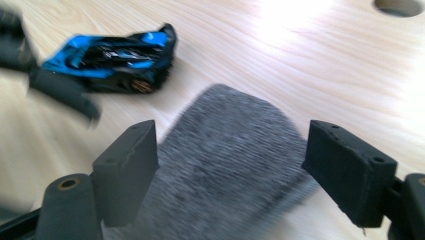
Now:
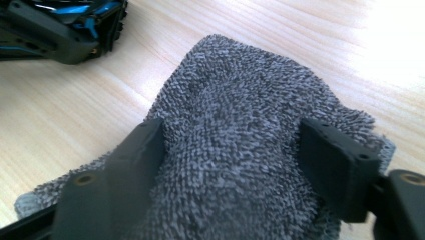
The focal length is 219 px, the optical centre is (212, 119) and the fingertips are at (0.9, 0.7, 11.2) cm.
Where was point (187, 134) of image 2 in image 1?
[188, 145]
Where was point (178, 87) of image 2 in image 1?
[190, 117]
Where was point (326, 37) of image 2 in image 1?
[308, 87]
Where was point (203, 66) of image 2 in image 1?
[207, 104]
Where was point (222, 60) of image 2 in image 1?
[220, 101]
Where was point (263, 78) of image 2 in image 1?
[244, 113]
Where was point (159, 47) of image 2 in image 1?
[185, 90]
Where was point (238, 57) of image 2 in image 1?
[231, 99]
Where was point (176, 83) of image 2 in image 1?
[189, 114]
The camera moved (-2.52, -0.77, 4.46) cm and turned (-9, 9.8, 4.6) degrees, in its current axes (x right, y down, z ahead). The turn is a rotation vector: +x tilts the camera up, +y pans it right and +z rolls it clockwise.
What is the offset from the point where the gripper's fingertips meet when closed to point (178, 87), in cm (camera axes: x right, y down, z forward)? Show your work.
Same point in image 1: (190, 117)
Lens distortion: small
With the camera's turn undone = (190, 117) rotated by (9, -9.8, -4.6) degrees = (149, 85)
Shift in x = 149 - 178 = -29 px
Pixels from centre = 149 - 212 = -63 px
Depth = (focal length * move right - pixels from centre * move ahead) / shift = (219 * (-2.52) - (-63) * 4.46) / (-29) = (-551.88 - (-280.98)) / (-29) = -270.9 / (-29) = 9.3 cm
Right of the camera = (x - centre x) * depth / focal length = (178 - 212) * 9.3 / 219 = -1.4 cm
Down from the camera = (y - centre y) * depth / focal length = (87 - 119) * 9.3 / 219 = -1.4 cm
From the fingertips = (right, down, depth) - fingertips = (-1.4, -1.4, 9.3) - (0.9, 0.7, 11.2) = (-2.3, -2.1, -1.9) cm
Between the fingers? no
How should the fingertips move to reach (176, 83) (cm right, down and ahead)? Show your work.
Same point in image 1: (189, 114)
Lens distortion: small
With the camera's turn undone = (189, 114) rotated by (9, -9.8, -4.6) degrees = (148, 82)
Shift in x = 148 - 176 = -28 px
Pixels from centre = 148 - 212 = -64 px
Depth = (focal length * move right - pixels from centre * move ahead) / shift = (219 * (-2.52) - (-64) * 4.46) / (-28) = (-551.88 - (-285.44)) / (-28) = -266.44 / (-28) = 9.5 cm
Right of the camera = (x - centre x) * depth / focal length = (176 - 212) * 9.5 / 219 = -1.6 cm
Down from the camera = (y - centre y) * depth / focal length = (83 - 119) * 9.5 / 219 = -1.6 cm
From the fingertips = (right, down, depth) - fingertips = (-1.6, -1.6, 9.5) - (0.9, 0.7, 11.2) = (-2.5, -2.3, -1.7) cm
Between the fingers? no
